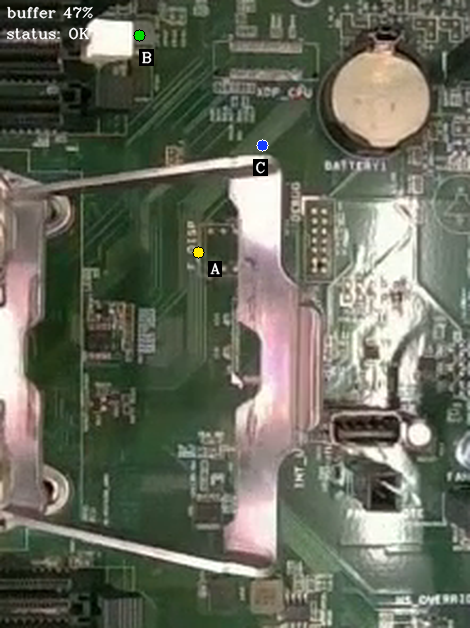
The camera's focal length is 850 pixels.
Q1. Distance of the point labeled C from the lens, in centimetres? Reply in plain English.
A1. About 17.3 cm from the camera.

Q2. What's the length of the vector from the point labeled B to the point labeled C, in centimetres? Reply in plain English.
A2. Around 3.3 cm, point to point.

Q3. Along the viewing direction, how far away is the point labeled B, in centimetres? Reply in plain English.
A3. About 16.9 cm from the camera.

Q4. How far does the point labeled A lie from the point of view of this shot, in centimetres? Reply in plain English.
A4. It's about 17.1 cm away.

